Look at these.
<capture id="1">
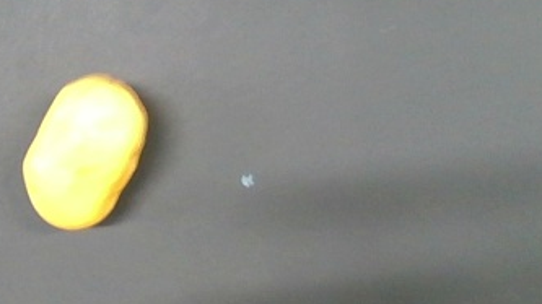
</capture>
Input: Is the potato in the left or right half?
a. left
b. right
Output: a
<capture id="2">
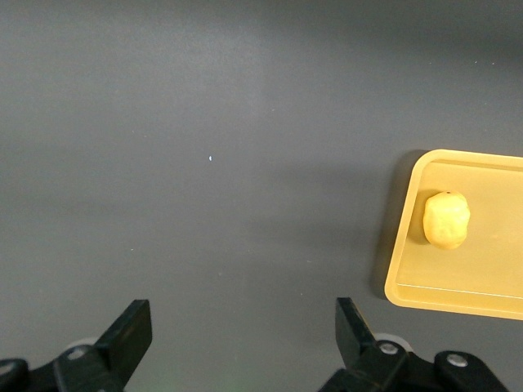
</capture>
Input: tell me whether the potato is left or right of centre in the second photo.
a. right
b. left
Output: a
